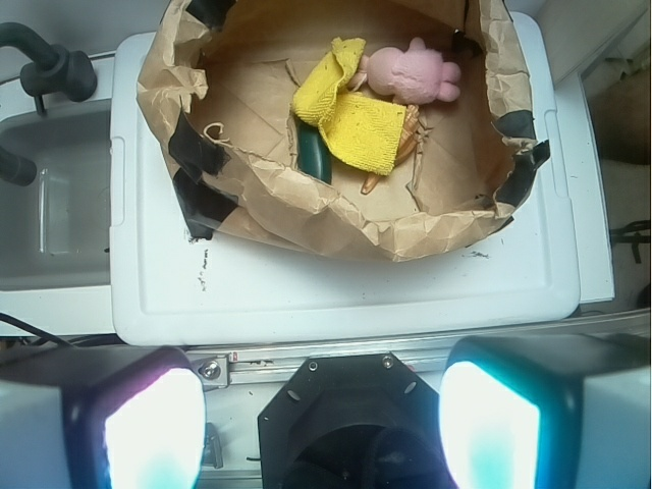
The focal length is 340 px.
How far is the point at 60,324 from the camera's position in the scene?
28.6cm

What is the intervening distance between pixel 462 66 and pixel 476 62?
0.039 feet

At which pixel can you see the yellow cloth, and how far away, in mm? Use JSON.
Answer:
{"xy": [347, 114], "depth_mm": 265}

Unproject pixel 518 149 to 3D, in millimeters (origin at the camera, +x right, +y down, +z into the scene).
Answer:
(119, -57, 185)

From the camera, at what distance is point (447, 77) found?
10.17 inches

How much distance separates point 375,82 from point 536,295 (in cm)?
22.4

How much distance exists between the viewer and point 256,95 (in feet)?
0.953

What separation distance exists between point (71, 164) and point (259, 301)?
0.728 feet

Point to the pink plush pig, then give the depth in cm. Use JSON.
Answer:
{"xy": [409, 72], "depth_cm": 25.6}

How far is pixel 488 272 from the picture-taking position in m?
0.275

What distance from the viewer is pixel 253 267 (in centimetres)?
27.7

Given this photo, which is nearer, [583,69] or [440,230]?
[440,230]

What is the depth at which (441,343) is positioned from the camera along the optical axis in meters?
0.271

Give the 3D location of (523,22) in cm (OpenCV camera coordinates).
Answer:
(19.6, -20.8, 28.3)

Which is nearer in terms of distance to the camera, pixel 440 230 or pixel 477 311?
pixel 440 230

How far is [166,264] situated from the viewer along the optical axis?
10.94 inches

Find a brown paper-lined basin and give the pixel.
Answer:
[306, 208]

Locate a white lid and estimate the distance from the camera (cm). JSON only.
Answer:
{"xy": [336, 291], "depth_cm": 27.4}

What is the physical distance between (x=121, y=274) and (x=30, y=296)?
0.101 metres

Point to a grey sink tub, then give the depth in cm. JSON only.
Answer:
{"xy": [57, 204], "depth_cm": 30.1}

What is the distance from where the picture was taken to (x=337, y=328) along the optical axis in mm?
272
